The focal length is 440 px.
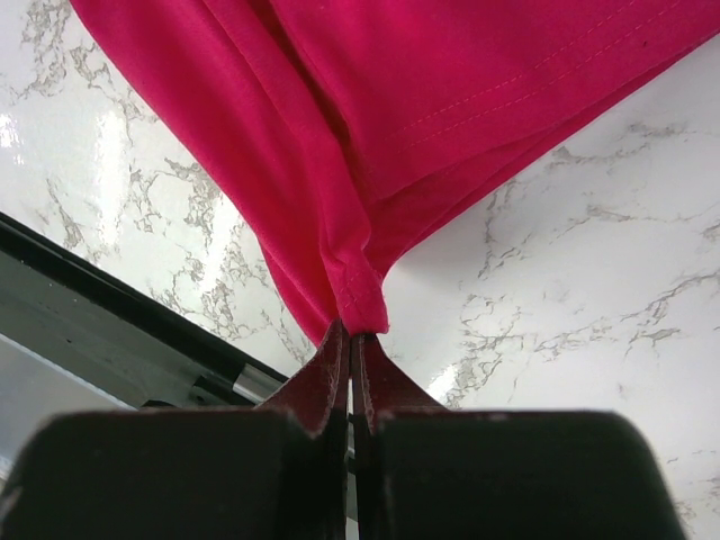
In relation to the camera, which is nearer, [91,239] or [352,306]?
[352,306]

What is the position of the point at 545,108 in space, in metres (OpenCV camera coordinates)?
(0.062, -0.054, 0.144)

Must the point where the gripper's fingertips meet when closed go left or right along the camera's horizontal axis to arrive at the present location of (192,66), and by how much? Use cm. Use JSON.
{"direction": "left", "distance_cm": 6.1}

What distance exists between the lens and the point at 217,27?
0.16m

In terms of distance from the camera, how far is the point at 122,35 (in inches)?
6.54

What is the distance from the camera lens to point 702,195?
0.15 metres

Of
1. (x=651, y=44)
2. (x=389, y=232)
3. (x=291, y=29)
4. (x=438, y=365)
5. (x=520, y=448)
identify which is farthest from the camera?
(x=438, y=365)

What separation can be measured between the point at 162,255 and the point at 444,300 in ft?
0.55

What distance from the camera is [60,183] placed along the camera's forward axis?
254 millimetres

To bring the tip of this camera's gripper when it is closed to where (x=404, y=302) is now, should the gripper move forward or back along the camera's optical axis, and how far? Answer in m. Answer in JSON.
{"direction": "forward", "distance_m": 0.077}

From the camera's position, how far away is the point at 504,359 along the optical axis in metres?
0.23

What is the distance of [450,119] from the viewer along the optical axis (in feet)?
0.51

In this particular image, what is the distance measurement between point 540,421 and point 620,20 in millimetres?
141

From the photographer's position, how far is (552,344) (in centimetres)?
21.3

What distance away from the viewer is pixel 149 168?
0.23 metres

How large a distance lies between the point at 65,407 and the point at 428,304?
0.41 metres

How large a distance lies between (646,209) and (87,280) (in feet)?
1.09

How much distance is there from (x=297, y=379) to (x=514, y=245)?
12.8 centimetres

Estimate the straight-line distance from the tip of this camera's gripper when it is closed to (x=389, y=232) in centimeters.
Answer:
5.4

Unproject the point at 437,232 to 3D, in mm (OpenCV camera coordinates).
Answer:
(35, -17, 196)

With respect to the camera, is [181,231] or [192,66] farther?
[181,231]

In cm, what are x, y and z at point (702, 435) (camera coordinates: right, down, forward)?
(17.2, 8.2, 21.7)

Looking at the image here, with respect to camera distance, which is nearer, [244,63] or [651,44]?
[651,44]

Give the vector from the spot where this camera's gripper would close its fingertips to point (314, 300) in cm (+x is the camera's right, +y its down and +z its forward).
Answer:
(-1.5, -0.9, 2.5)

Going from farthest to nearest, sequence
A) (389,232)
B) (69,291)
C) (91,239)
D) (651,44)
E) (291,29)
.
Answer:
(69,291), (91,239), (389,232), (291,29), (651,44)

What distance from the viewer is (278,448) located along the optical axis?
0.04m

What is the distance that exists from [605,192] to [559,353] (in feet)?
0.28
